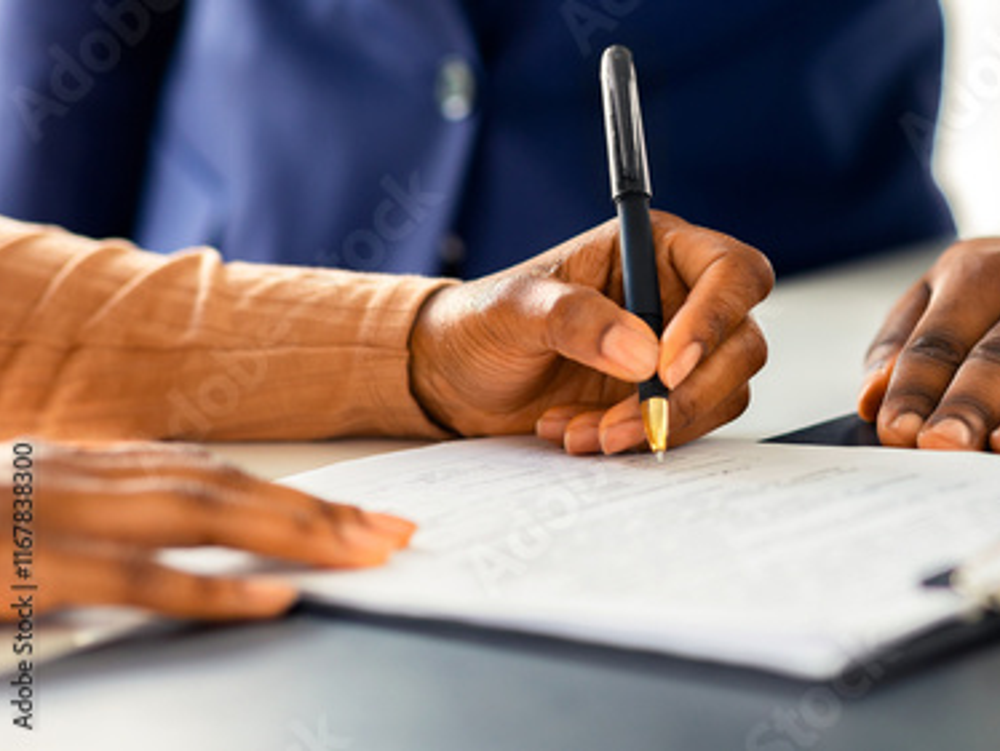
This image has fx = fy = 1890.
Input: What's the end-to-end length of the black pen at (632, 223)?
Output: 0.142 m.
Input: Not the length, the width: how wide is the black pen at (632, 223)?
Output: 0.009 m.
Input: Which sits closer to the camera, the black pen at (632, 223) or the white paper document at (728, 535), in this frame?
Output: The white paper document.
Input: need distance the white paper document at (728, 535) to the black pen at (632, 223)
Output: 0.165 m.
